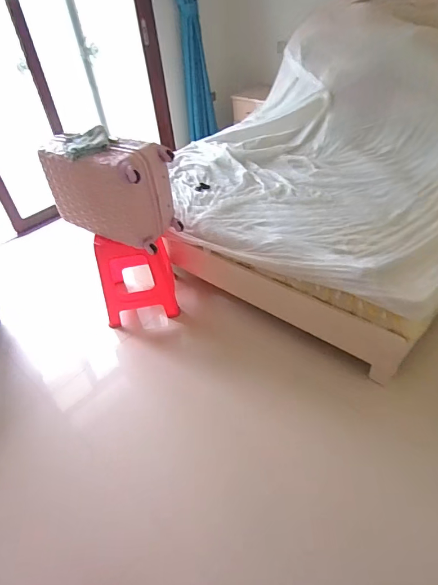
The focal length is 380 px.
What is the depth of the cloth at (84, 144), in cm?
161.2
